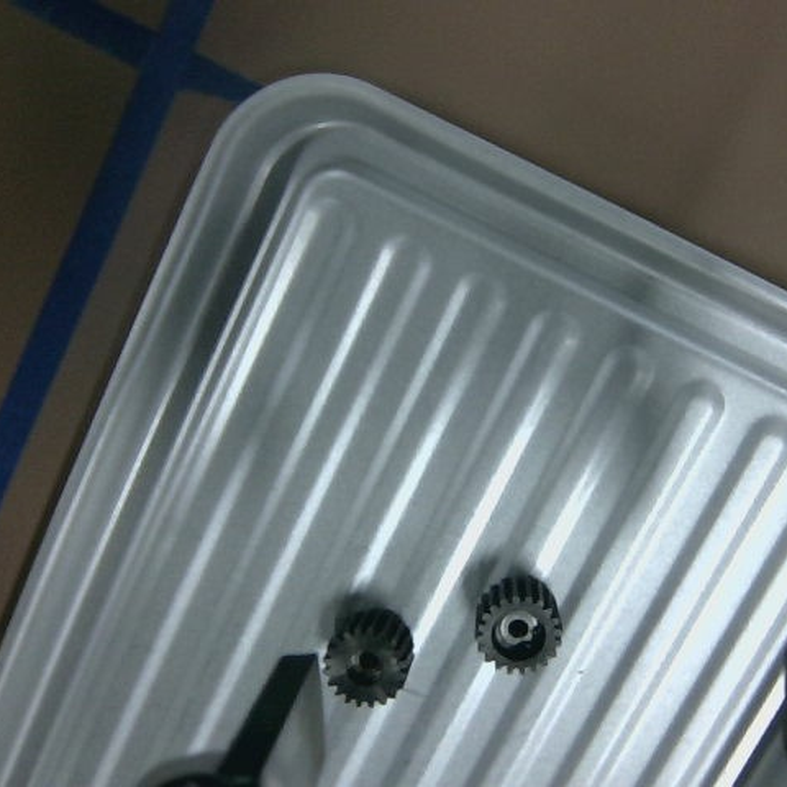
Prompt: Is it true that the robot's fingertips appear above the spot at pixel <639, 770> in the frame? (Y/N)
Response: Y

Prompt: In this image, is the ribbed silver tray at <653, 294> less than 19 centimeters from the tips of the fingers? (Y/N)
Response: Y

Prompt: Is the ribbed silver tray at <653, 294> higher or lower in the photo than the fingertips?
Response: higher

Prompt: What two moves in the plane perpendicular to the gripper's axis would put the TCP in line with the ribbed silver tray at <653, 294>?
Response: right 2.8 centimeters, then up 7.9 centimeters

